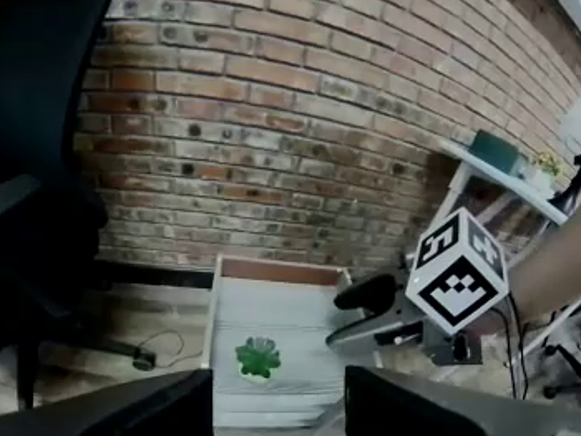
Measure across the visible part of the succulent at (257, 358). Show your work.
True size ~ 7.1 cm
Edges: (236, 358), (279, 358)
Size in the image = 279 - 236 = 43 px
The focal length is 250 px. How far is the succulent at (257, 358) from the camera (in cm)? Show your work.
Distance = focal length * true size / size in the image = 250 * 7.1 / 43 = 41.3 cm
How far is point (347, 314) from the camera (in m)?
0.58
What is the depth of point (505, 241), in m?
1.11
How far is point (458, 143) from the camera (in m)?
0.75
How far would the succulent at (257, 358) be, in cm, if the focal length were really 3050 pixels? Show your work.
Distance = focal length * true size / size in the image = 3050 * 7.1 / 43 = 503.6 cm
